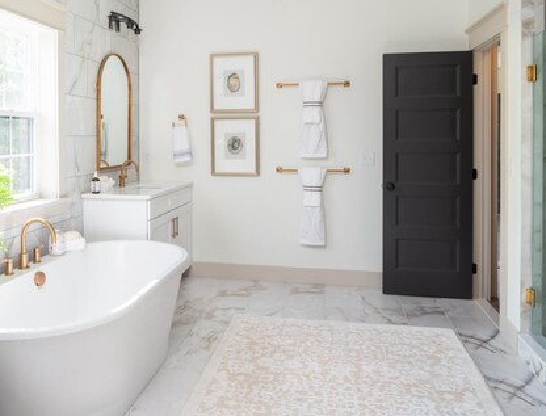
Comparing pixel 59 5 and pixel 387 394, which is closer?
pixel 387 394

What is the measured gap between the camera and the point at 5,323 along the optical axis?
8.45 feet

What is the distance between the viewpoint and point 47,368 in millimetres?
2055

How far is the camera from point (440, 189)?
176 inches

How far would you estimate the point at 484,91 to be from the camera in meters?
4.37

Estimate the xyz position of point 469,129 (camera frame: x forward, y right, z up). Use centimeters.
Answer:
(438, 153, 62)

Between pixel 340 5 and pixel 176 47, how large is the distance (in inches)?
59.5

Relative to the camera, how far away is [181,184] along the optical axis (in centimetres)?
475

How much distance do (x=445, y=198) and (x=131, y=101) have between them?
9.25 feet

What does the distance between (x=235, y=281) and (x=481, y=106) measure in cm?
251

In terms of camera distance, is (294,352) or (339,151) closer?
(294,352)

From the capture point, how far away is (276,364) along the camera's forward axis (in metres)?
3.08

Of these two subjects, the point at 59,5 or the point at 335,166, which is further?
the point at 335,166

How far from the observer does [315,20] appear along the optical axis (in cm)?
477

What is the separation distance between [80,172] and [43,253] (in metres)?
0.75

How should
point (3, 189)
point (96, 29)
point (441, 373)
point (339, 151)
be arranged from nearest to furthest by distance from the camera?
1. point (3, 189)
2. point (441, 373)
3. point (96, 29)
4. point (339, 151)

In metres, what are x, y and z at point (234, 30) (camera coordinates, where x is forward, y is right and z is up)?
(4.88, -0.35, 1.59)

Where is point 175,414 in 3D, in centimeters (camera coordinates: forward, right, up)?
(248, -45, -94)

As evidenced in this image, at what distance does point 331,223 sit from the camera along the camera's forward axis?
487 centimetres

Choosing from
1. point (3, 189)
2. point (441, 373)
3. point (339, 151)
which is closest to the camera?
point (3, 189)

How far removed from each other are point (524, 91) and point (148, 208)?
253 cm

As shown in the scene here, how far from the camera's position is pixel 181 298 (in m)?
4.36

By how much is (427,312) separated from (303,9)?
2.73 meters
